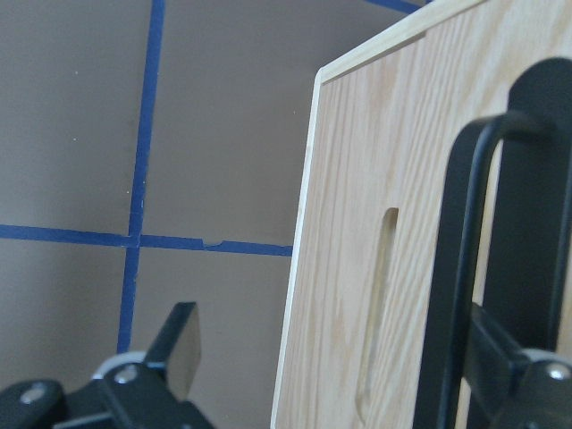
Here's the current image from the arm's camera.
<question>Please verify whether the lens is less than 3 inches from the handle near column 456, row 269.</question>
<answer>Nope</answer>
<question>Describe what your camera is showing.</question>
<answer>A light wooden panel with a narrow slot and a black handle fixed to it takes up the right side of the view. To the left is a plain grey surface crossed by blue lines. Parts of my dark gripper show at the bottom corners.</answer>
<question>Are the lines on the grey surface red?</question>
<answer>No, they're blue.</answer>
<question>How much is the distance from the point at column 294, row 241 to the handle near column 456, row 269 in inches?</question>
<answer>Approx. 9.6 inches</answer>
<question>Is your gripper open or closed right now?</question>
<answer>My gripper is open, with its two fingers spread wide apart.</answer>
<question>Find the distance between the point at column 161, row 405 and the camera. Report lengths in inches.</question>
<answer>Approx. 3.3 inches</answer>
